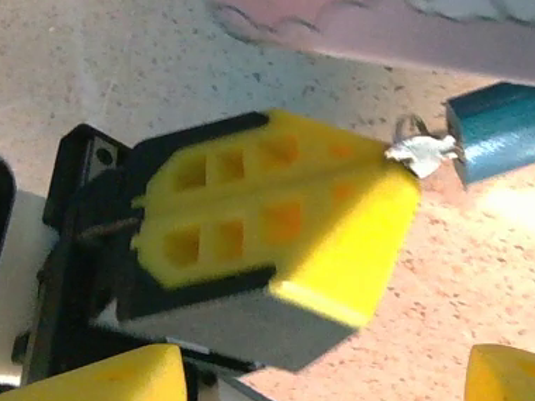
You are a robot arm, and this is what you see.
Robot, is the small blue padlock near (510, 130) under 0.048 m from your finger tips? True or false? -> False.
In the eye-in-hand camera, how far vertically is the silver key near (425, 156) from the gripper's approach line, in m? -> 0.020 up
if the hand moves 0.093 m straight ahead, does it still fall short of the silver key near (425, 156)
True or false? -> False.
Is the silver key near (425, 156) sitting left or right of the fingertips? -> right
